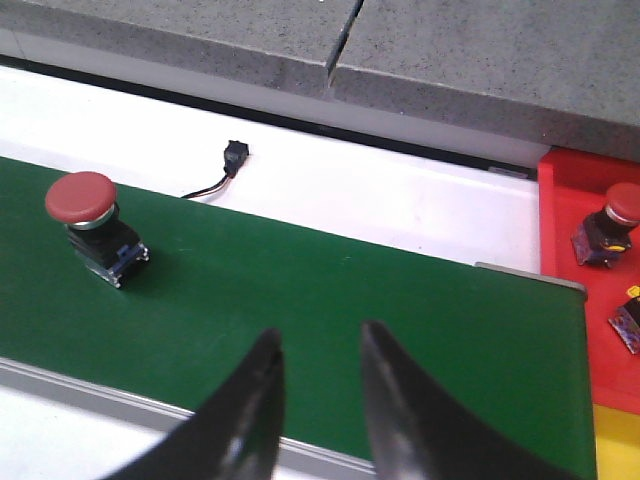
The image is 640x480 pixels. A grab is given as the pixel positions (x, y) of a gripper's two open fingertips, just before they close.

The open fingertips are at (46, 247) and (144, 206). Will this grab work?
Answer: Yes

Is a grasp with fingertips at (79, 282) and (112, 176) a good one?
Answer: Yes

